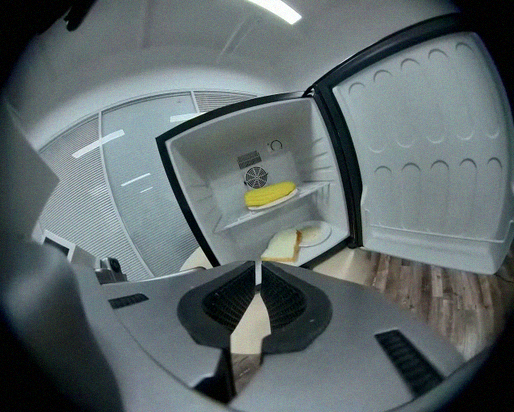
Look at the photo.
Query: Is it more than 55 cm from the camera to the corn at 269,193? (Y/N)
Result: N
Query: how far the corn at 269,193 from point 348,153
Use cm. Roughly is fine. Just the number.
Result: 22
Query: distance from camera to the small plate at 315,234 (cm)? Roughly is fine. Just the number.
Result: 37
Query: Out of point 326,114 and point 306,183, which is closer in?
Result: point 326,114
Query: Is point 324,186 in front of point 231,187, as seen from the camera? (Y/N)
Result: Y
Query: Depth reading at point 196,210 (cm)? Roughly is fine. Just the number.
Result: 25
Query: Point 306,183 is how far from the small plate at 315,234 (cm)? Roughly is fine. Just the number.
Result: 18
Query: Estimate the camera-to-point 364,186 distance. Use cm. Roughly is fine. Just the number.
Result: 21
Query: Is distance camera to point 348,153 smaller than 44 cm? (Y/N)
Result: Y
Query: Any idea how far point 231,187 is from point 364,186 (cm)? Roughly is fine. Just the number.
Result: 40
